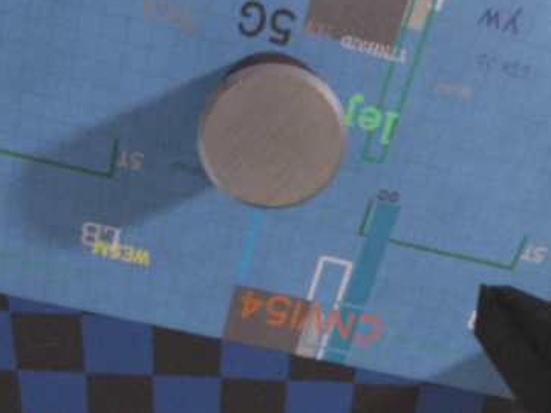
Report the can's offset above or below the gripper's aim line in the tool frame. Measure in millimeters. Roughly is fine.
7 millimetres up.
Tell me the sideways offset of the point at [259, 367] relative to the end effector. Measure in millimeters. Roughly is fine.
3 millimetres right.
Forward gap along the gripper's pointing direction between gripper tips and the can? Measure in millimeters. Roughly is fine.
131 millimetres.
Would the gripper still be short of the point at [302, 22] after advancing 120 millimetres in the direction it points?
Yes.
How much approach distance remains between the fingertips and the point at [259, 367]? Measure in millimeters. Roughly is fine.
240 millimetres.
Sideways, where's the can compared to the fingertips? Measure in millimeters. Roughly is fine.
12 millimetres right.
